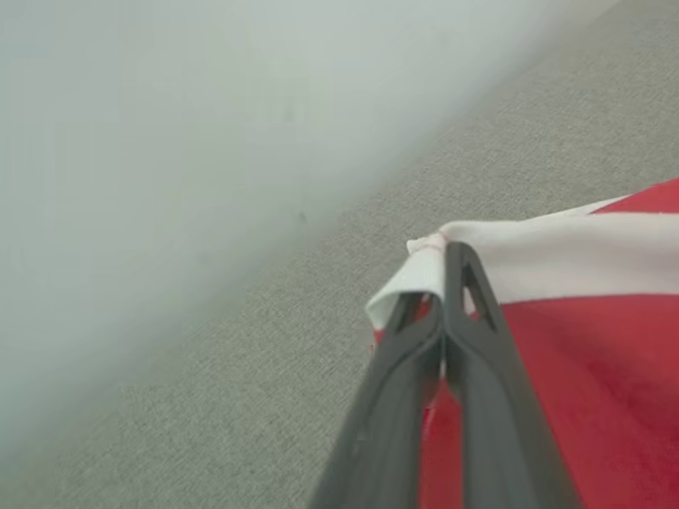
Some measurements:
* **the pale wall near [48, 115]-the point at [664, 21] closer to camera:** The pale wall near [48, 115].
* **camera depth of the point at [100, 146]:** 35.9 cm.
* **the point at [154, 329] vs the point at [192, 48] nearer camera:** The point at [192, 48].
* **the point at [3, 209] vs the point at [394, 121] farther:** The point at [394, 121].
